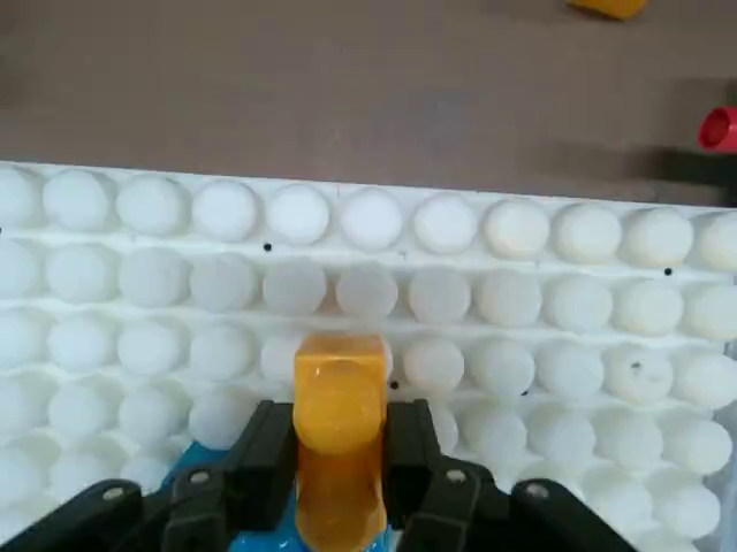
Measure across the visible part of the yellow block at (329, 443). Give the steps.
Actual size: about 2.2 cm
Endpoints: (301, 443), (380, 443)
Size in the image = 380 - 301 = 79 px
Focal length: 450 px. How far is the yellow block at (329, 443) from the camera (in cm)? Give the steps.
Distance from the camera = focal length * actual size / size in the image = 450 * 2.2 / 79 = 12.5 cm
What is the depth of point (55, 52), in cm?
21.5
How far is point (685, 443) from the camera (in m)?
0.202
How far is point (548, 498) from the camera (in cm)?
9.1
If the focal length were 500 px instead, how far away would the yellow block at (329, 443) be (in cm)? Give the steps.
Distance from the camera = focal length * actual size / size in the image = 500 * 2.2 / 79 = 13.9 cm
